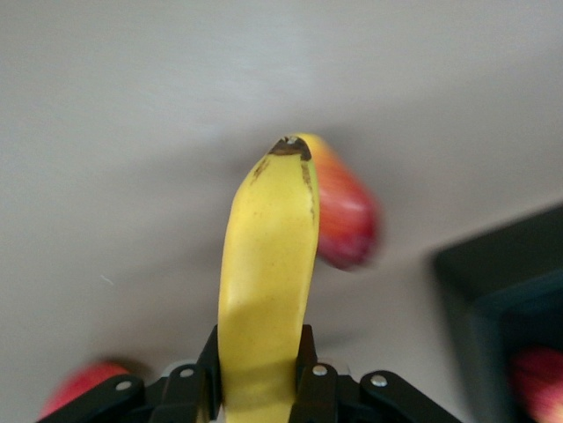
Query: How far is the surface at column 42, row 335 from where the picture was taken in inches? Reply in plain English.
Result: The estimated depth of the surface at column 42, row 335 from the camera is 12.5 in.
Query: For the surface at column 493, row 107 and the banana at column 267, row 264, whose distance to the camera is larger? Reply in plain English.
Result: Looking at the surface at column 493, row 107 and the banana at column 267, row 264, the one further back is the surface at column 493, row 107.
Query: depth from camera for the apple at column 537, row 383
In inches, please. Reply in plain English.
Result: From where the picture was taken, the apple at column 537, row 383 is about 13.4 in away.
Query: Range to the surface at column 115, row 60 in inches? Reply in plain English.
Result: The distance between the lens and the surface at column 115, row 60 is 10.1 in.
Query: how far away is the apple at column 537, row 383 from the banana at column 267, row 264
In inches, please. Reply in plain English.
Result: Straight-line distance, the banana at column 267, row 264 to the apple at column 537, row 383: 14.7 in.
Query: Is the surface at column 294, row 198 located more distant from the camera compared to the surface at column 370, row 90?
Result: No
